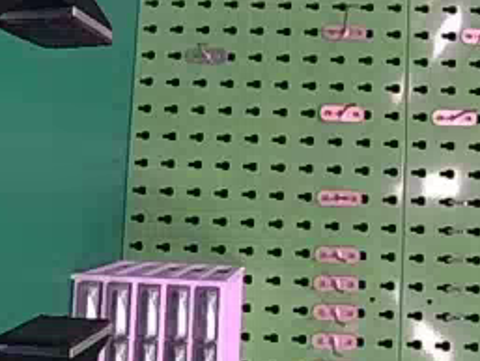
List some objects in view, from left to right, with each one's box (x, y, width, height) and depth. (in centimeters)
pink pegboard hook: [312, 305, 47, 20]; 70.1 cm
pink pegboard hook: [312, 333, 47, 22]; 69.9 cm
pink pegboard hook: [314, 275, 45, 19]; 70.6 cm
pink pegboard hook: [316, 247, 44, 19]; 70.8 cm
pink pegboard hook: [318, 189, 48, 19]; 71.4 cm
pink pegboard hook: [319, 105, 47, 18]; 72.0 cm
pink pegboard hook: [321, 24, 49, 17]; 73.1 cm
pink pegboard hook: [431, 108, 47, 19]; 71.6 cm

